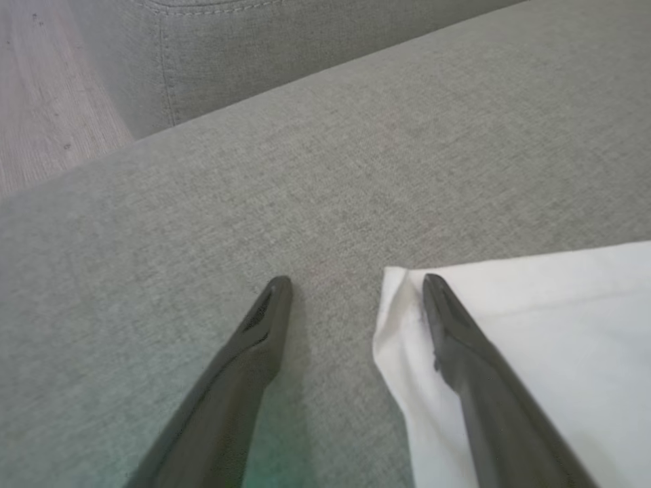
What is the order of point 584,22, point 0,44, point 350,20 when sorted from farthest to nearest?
point 0,44, point 350,20, point 584,22

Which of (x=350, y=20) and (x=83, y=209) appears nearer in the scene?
(x=83, y=209)

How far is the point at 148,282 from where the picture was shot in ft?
0.370

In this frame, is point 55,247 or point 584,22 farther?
point 584,22

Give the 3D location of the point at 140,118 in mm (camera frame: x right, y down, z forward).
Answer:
(-157, -108, 299)

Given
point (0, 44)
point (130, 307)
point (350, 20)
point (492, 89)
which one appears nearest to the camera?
point (130, 307)

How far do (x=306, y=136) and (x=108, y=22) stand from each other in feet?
0.714

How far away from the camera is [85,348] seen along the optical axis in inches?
4.14

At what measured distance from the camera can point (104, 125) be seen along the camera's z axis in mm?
593

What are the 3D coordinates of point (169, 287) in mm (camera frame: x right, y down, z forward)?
(-50, 14, 111)

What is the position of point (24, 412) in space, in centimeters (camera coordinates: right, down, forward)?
(-8.8, 4.9, 9.8)

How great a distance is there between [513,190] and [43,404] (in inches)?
6.82

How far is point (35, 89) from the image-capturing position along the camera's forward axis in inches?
24.28

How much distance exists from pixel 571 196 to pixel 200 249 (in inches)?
5.58

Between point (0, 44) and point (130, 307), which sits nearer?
point (130, 307)

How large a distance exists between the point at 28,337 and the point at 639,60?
11.72 inches

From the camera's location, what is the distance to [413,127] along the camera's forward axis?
14.4 cm

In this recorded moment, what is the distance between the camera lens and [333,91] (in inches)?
6.19

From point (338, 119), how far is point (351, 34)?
0.172 meters

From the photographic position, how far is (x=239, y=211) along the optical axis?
0.410 feet

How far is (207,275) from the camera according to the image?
113 mm

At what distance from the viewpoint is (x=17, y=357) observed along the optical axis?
106 mm

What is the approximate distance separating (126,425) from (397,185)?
0.387 ft
